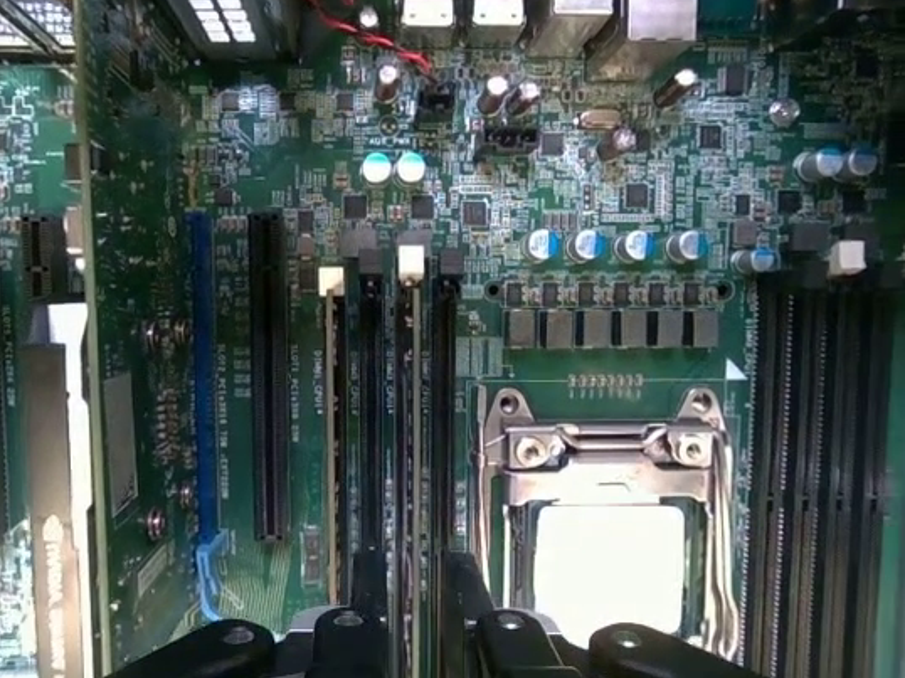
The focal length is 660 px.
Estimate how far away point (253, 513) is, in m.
0.192
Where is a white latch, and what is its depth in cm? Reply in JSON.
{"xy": [411, 266], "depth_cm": 16.9}
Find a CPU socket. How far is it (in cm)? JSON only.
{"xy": [606, 537], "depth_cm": 18.6}
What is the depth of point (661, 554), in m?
0.188
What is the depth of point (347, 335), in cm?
18.4
